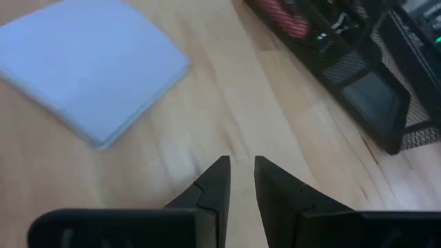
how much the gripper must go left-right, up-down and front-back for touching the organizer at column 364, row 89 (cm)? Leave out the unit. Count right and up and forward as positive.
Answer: [13.8, 0.9, 13.3]
